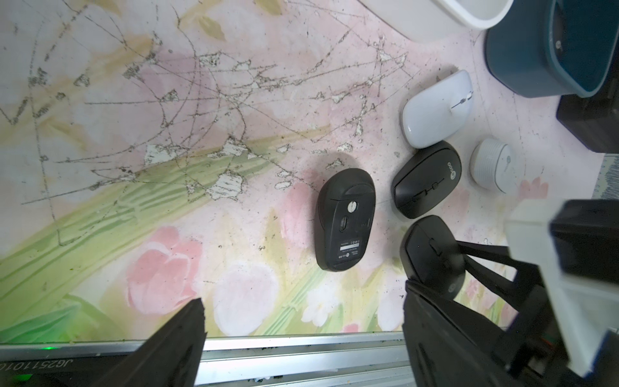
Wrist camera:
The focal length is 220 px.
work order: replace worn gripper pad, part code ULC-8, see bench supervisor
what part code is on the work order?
the part code is ULC-8.
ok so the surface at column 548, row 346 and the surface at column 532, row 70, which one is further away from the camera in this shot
The surface at column 532, row 70.
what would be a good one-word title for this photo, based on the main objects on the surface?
mice
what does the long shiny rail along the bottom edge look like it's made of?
it looks like it's made of metal.
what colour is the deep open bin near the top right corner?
it's a dark teal blue.
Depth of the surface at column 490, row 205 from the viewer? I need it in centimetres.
33.3 cm.
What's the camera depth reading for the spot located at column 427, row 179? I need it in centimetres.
23.3 cm.
